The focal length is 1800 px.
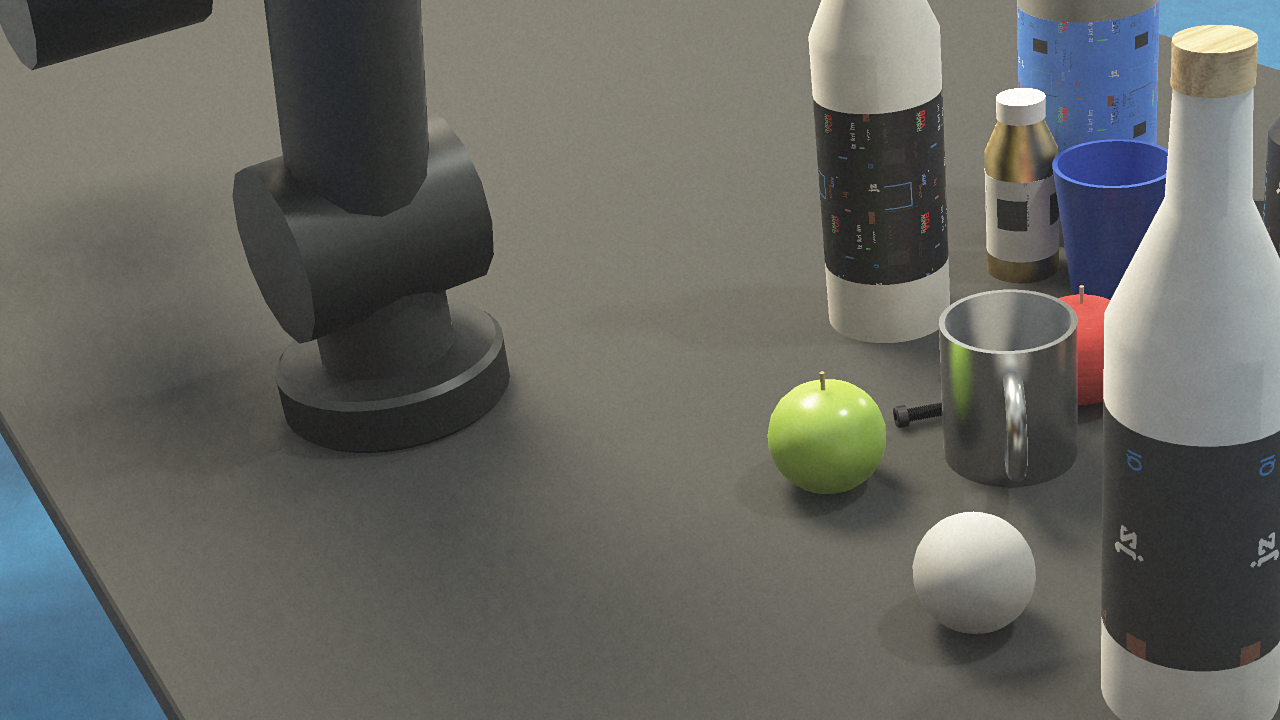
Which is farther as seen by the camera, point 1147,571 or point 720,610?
point 720,610

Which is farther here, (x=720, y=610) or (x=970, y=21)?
(x=970, y=21)

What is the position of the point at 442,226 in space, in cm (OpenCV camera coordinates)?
(-11.3, -7.6, 103.0)

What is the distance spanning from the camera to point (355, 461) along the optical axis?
1053 mm

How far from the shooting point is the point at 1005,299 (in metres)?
0.97

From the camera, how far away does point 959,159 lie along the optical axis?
1335 mm

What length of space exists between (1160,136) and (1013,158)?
0.878 ft

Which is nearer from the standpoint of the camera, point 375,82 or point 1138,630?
point 1138,630

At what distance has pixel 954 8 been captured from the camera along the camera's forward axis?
1632mm

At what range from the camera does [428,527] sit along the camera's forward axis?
98.3 cm

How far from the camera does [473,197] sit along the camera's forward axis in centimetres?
103.7

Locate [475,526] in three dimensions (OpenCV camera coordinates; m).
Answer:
(-0.089, 0.090, 0.978)

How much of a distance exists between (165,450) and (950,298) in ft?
1.63

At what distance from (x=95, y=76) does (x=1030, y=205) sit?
101.0 centimetres

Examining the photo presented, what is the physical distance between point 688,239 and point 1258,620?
0.60 meters

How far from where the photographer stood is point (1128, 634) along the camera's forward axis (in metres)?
0.76

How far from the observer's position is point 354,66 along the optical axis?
94.3cm
